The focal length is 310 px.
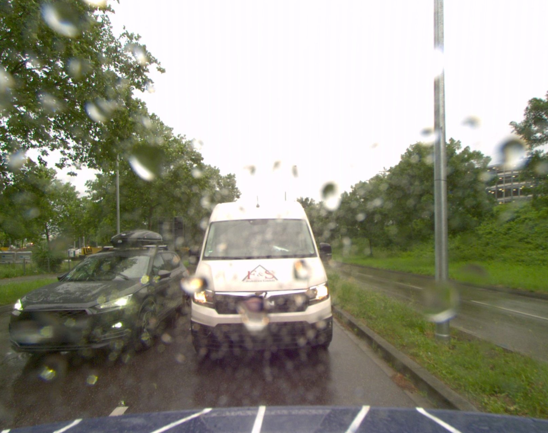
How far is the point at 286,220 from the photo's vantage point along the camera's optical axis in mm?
5453

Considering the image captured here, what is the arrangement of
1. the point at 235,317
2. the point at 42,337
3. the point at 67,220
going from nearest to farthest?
the point at 235,317, the point at 42,337, the point at 67,220

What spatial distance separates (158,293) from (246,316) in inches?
100.0

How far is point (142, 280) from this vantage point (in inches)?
237

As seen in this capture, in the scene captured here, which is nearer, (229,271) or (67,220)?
(229,271)

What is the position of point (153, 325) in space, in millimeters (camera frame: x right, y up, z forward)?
(-2099, -1864, 4996)

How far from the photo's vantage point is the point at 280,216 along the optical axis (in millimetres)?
5558

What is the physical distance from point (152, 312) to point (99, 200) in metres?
21.6

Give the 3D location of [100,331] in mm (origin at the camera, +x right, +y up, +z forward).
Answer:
(-2343, -1537, 3852)

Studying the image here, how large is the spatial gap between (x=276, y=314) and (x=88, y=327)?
8.02 feet

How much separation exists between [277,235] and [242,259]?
1451 millimetres

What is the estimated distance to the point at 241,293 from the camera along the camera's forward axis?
12.4 ft

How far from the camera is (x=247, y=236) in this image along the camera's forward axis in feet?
19.9

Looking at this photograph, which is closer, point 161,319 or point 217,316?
point 217,316

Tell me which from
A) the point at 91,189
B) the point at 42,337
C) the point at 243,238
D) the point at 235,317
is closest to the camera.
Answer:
the point at 235,317

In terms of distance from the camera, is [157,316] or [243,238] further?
[243,238]

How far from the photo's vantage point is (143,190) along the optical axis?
23.1 m

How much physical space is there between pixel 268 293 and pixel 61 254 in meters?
27.7

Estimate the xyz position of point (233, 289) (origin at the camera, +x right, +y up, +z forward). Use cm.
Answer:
(-55, -95, 389)

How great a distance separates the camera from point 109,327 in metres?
3.88

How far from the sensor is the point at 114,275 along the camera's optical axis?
6192 millimetres

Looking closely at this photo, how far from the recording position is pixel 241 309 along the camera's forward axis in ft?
11.9

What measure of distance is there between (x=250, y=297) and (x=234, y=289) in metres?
0.25
